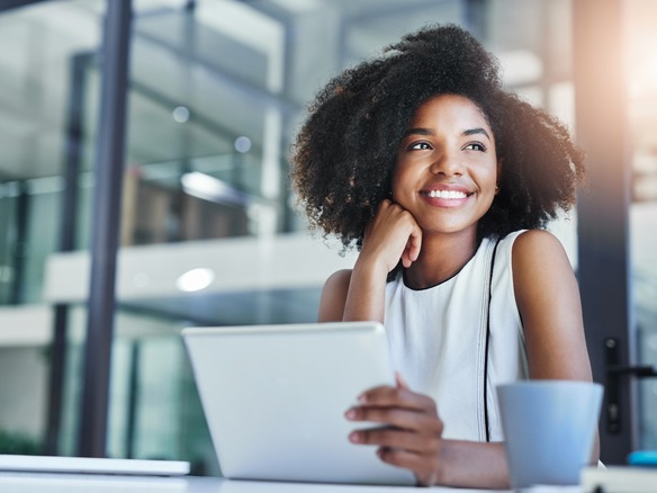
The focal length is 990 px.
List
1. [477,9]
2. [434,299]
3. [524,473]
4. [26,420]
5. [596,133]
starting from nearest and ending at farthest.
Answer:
[524,473] < [434,299] < [596,133] < [477,9] < [26,420]

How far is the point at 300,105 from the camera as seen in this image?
3.80 m

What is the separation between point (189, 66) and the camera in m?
4.03

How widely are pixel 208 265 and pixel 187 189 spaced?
327mm

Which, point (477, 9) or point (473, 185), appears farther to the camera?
point (477, 9)

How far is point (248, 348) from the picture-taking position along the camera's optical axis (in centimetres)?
104

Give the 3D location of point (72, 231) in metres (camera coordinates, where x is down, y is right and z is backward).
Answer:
(-0.06, -1.05, -4.02)

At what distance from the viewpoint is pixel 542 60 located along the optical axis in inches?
119

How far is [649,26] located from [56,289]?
8.17ft

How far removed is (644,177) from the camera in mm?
2771

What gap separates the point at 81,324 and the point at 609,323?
218 centimetres

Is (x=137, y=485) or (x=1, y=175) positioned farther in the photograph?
(x=1, y=175)

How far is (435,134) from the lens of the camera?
172cm

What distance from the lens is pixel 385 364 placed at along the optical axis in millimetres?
987

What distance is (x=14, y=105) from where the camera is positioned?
14.0 ft

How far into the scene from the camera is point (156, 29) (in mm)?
4016

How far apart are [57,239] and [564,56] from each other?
220 centimetres

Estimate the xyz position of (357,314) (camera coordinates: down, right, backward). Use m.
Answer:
(0.11, 0.04, -1.54)

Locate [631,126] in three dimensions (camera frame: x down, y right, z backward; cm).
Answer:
(-33, 84, -278)

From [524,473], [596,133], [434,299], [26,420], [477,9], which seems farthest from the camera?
[26,420]

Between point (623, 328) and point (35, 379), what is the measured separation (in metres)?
2.46

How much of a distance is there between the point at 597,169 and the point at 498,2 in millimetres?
825
